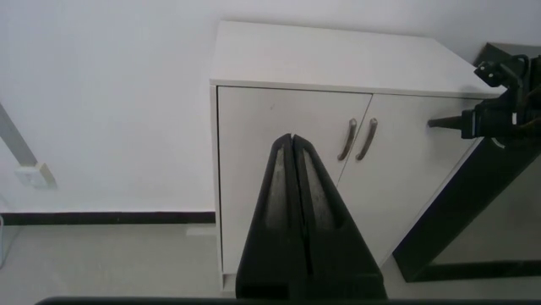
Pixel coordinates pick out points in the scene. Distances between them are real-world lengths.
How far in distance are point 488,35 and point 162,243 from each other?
99.7 cm

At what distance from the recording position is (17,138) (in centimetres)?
64.8

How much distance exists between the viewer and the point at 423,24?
1.865 feet

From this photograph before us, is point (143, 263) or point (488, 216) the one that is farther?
point (143, 263)

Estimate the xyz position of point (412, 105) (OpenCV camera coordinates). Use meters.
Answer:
(0.204, -0.069, 0.394)

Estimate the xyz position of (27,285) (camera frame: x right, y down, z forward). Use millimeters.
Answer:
(-652, 355, 751)

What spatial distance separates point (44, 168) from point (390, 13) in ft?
2.91

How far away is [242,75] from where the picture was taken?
0.34 m

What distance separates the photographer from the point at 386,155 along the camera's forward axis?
457 mm

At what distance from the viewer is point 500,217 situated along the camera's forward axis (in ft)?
2.11

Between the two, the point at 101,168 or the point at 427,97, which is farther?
the point at 101,168

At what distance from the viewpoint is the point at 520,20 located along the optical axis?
584 mm

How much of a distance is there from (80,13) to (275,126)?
42.0 cm

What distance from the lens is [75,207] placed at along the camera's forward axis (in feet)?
2.71

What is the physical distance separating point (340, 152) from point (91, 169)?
65.5 cm

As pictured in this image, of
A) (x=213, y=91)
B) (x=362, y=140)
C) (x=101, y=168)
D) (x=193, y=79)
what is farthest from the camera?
(x=101, y=168)

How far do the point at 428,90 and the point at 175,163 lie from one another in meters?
0.60

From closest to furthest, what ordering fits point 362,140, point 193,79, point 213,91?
point 213,91 < point 362,140 < point 193,79

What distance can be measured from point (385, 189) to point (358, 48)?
0.26 meters

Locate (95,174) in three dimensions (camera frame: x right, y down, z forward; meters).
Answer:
(-0.469, 0.055, 0.748)

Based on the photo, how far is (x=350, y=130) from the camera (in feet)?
1.33

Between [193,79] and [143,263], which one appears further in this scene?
[143,263]

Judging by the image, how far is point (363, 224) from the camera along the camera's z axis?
59.4 centimetres
